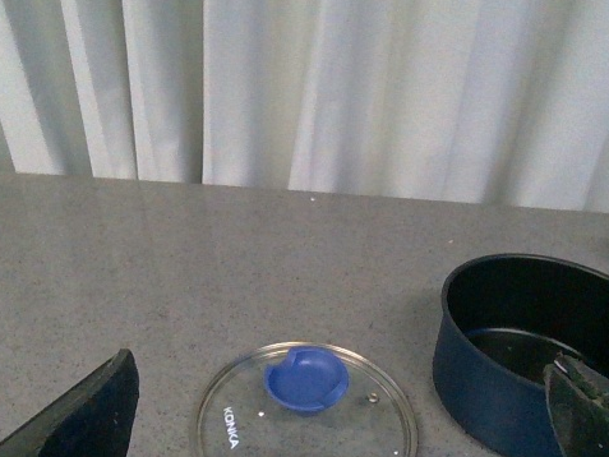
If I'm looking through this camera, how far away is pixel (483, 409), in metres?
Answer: 0.354 m
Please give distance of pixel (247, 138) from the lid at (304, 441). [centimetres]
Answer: 45.8 cm
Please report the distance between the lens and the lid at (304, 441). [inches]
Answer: 14.4 in
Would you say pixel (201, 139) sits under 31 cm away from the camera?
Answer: no
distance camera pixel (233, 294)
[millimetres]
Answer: 528 mm
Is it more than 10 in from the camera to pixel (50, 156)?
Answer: yes
